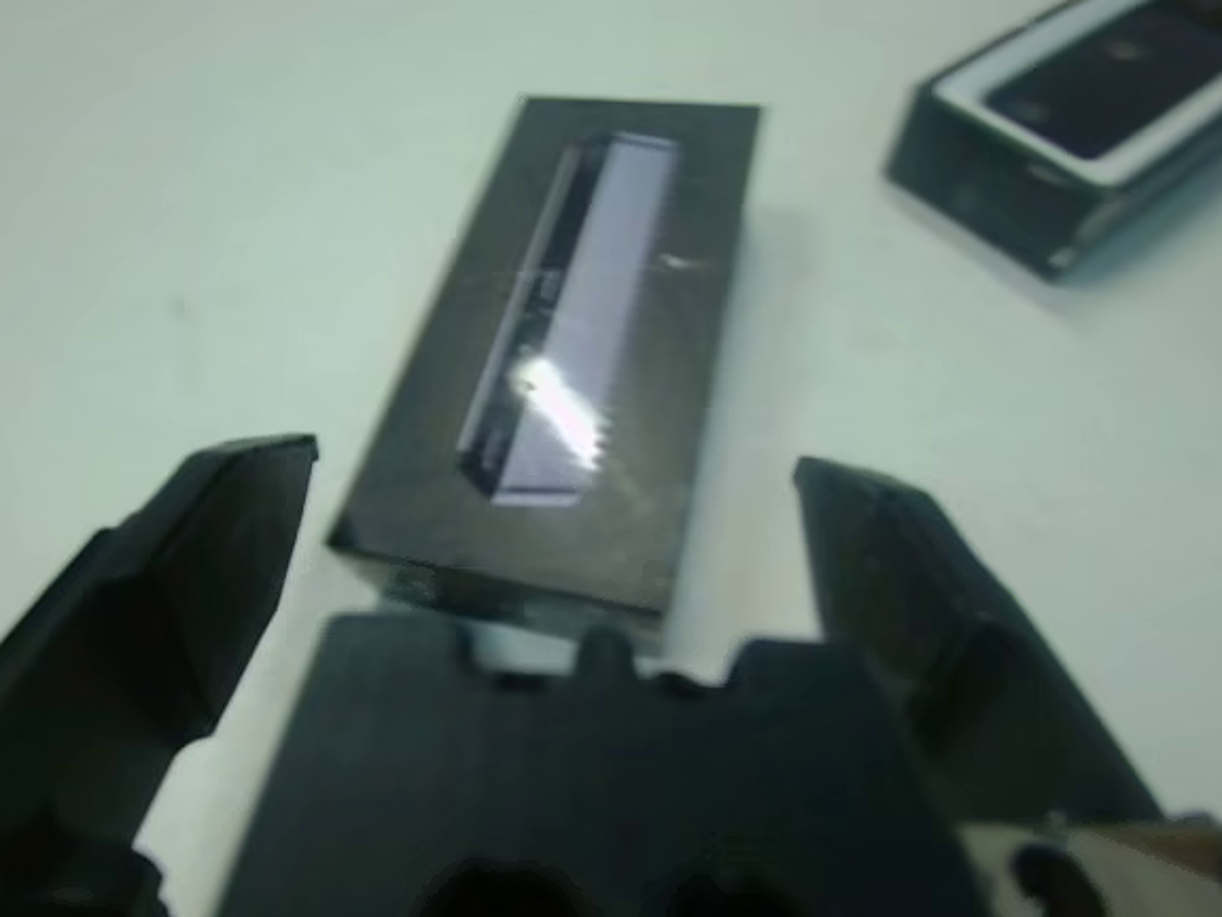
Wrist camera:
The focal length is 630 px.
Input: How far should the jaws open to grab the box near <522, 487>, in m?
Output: 0.05 meters
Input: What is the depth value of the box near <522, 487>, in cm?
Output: That's 10 centimeters.
